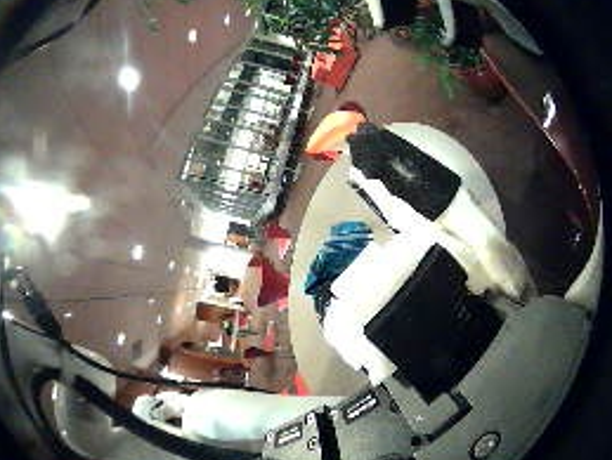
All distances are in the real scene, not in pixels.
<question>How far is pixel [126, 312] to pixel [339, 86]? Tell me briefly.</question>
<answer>Somewhere around 5.82 meters.</answer>
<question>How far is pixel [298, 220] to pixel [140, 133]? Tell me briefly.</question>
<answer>Somewhere around 3.12 meters.</answer>
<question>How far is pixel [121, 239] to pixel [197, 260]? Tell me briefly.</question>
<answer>Somewhere around 3.50 meters.</answer>
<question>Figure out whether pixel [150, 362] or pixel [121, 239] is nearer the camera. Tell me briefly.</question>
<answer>Should be pixel [121, 239].</answer>
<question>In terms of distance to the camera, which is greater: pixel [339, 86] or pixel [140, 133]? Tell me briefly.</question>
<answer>Pixel [339, 86] is more distant.</answer>
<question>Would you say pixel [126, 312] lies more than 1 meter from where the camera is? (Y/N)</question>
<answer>Y.</answer>
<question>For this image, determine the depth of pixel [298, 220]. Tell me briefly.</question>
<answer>Roughly 3.49 meters.</answer>
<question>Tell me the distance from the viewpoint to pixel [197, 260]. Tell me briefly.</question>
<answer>Estimated at 5.19 meters.</answer>
